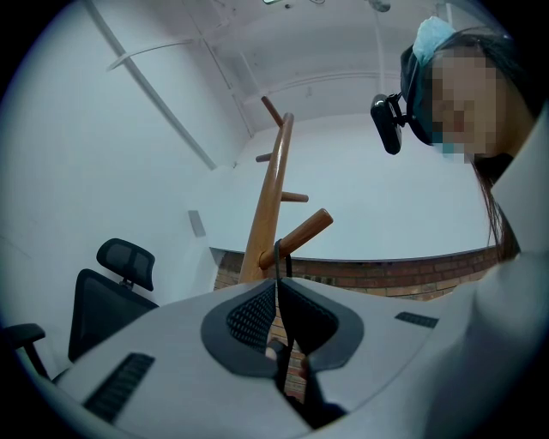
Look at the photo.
est. distance the spot at pixel (322,234) to the peg at (296,238) = 65.6 centimeters
depth to the peg at (296,238) = 13.2 centimeters
nearest to cam (the spot at pixel (251,134)|the spot at pixel (211,187)) = the spot at pixel (211,187)
the spot at pixel (228,194) observed depth = 120.4 centimeters
farther target (the spot at pixel (209,128), the spot at pixel (177,168)) = the spot at pixel (209,128)
the spot at pixel (308,165) z-depth = 103.1 centimeters
spatial distance the spot at pixel (177,168) to the spot at pixel (211,187) = 36.4 centimeters
viewer distance to the spot at pixel (322,234) = 73.0 centimeters
